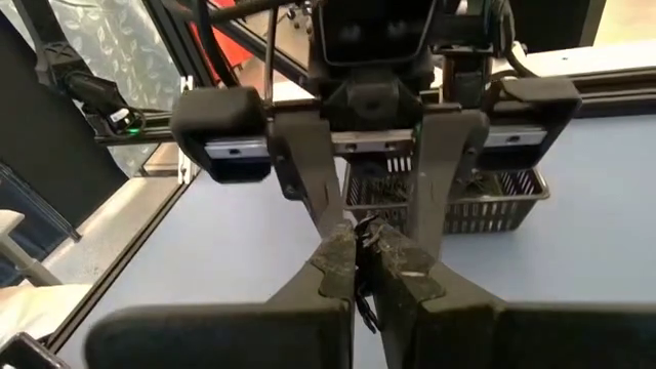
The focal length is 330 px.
Which one is deeper in the image, the surface at 42,75 or the surface at 148,172?

surface at 148,172

Of the two, the surface at 519,296 and the surface at 327,73, which one is farther back?

surface at 519,296

In this picture, how far from the camera is the surface at 285,280 (cm)? No need to be exact. Number only.

30

